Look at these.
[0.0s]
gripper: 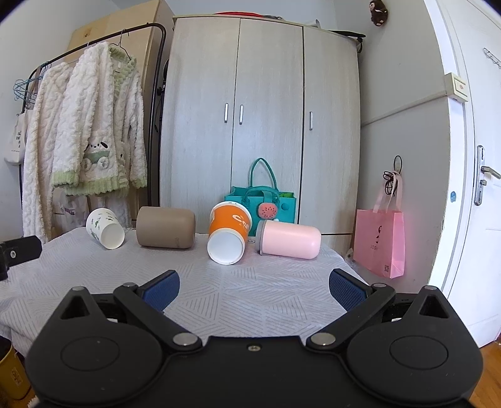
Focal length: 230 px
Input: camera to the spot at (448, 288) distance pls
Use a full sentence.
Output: In camera coordinates, the spot at (448, 288) has a depth of 62.3 centimeters.
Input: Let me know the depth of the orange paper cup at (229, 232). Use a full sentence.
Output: Seen from the camera, the orange paper cup at (229, 232) lies at a depth of 35.7 centimeters.
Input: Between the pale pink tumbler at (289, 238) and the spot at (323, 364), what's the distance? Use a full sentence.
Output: In the real scene, the pale pink tumbler at (289, 238) and the spot at (323, 364) are separated by 36.0 centimeters, point to point.
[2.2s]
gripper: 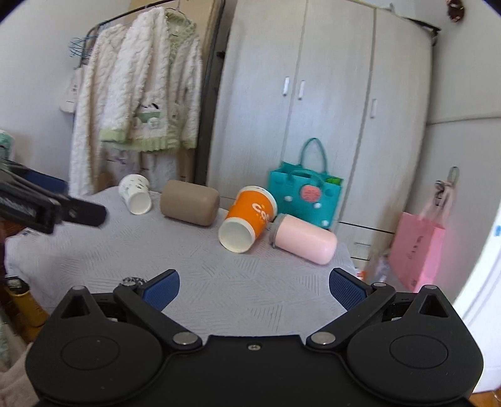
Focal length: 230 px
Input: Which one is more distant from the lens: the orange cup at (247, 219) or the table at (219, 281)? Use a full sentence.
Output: Comparing the table at (219, 281) and the orange cup at (247, 219), the more distant object is the orange cup.
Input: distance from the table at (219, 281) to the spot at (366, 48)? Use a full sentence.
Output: The 3D distance between the table at (219, 281) and the spot at (366, 48) comes to 118.0 centimeters.
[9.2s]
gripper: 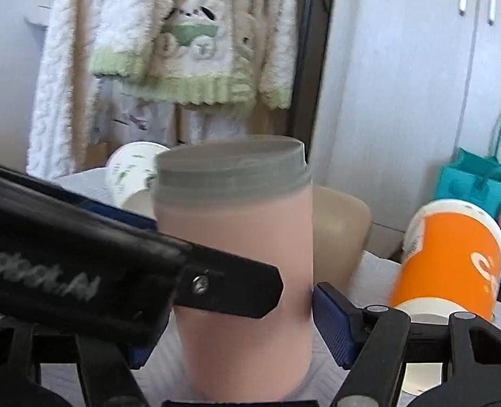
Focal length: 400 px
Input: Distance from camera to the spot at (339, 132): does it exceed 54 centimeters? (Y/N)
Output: Y
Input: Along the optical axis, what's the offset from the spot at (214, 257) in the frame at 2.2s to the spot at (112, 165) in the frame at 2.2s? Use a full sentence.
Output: The camera's distance to the spot at (112, 165) in the frame at 2.2s is greater than its distance to the spot at (214, 257) in the frame at 2.2s by 95.8 centimeters.
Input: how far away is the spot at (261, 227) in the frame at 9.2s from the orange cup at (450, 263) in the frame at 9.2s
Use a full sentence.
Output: The orange cup at (450, 263) in the frame at 9.2s and the spot at (261, 227) in the frame at 9.2s are 15.3 centimeters apart.
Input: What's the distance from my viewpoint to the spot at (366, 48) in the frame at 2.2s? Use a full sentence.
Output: The picture puts the spot at (366, 48) in the frame at 2.2s at a depth of 79.7 centimeters.
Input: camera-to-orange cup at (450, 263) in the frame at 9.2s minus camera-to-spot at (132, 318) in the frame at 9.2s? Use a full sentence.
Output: The additional distance from the camera to the orange cup at (450, 263) in the frame at 9.2s, beyond the spot at (132, 318) in the frame at 9.2s, is 14.0 centimeters.
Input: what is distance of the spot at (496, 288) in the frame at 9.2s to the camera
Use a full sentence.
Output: The spot at (496, 288) in the frame at 9.2s has a depth from the camera of 22.1 centimeters.
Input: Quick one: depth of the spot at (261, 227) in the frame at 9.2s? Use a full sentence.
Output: The spot at (261, 227) in the frame at 9.2s is at a depth of 11.6 centimeters.
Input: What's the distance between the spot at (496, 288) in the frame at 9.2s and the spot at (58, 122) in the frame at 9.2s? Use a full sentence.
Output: Going straight from the spot at (496, 288) in the frame at 9.2s to the spot at (58, 122) in the frame at 9.2s covers 89.9 centimeters.
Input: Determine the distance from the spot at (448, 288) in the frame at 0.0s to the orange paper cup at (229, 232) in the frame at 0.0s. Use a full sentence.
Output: The 3D distance between the spot at (448, 288) in the frame at 0.0s and the orange paper cup at (229, 232) in the frame at 0.0s comes to 85.2 centimeters.
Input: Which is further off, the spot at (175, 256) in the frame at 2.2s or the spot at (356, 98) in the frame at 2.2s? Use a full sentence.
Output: Measured from the camera, the farther of the spot at (175, 256) in the frame at 2.2s and the spot at (356, 98) in the frame at 2.2s is the spot at (356, 98) in the frame at 2.2s.
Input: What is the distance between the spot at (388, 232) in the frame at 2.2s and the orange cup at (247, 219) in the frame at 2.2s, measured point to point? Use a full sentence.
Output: The distance of the spot at (388, 232) in the frame at 2.2s from the orange cup at (247, 219) in the frame at 2.2s is about 104.0 centimeters.
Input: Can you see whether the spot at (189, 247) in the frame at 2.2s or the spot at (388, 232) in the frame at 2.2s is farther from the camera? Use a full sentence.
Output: Measured from the camera, the farther of the spot at (189, 247) in the frame at 2.2s and the spot at (388, 232) in the frame at 2.2s is the spot at (388, 232) in the frame at 2.2s.
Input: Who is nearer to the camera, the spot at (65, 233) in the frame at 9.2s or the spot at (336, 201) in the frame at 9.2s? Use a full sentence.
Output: The nearer to the camera, of the spot at (65, 233) in the frame at 9.2s and the spot at (336, 201) in the frame at 9.2s, is the spot at (65, 233) in the frame at 9.2s.
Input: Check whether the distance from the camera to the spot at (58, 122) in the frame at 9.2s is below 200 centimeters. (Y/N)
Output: Y
